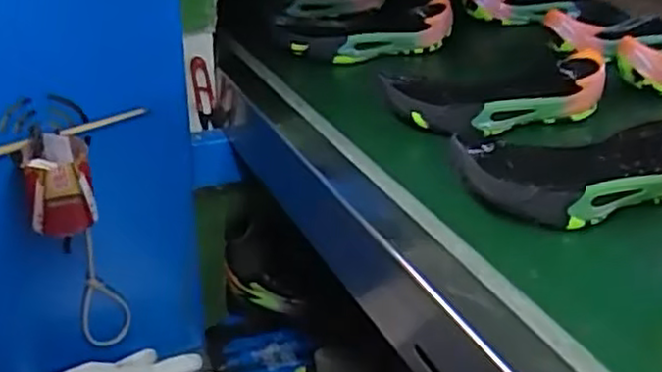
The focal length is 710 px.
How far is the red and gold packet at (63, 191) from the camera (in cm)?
74.8
